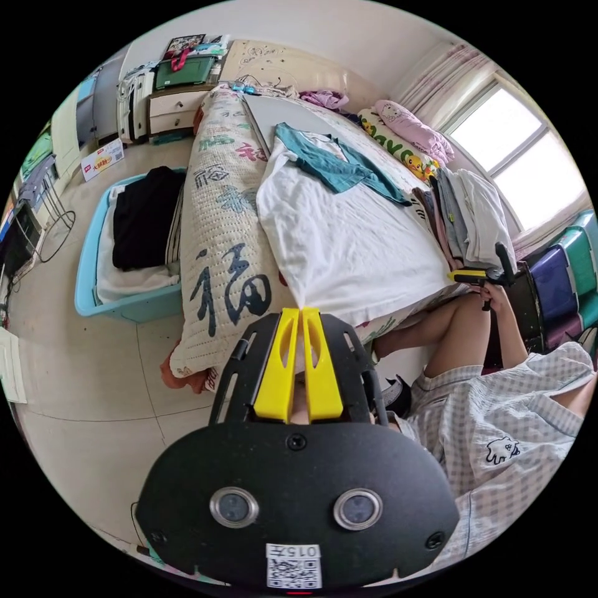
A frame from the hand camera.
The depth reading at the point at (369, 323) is 27 cm.
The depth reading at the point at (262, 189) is 23 cm.
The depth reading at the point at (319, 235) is 23 cm.
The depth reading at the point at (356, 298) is 22 cm.
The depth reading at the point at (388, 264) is 27 cm.
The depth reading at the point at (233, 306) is 17 cm.
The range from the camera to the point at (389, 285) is 26 cm.
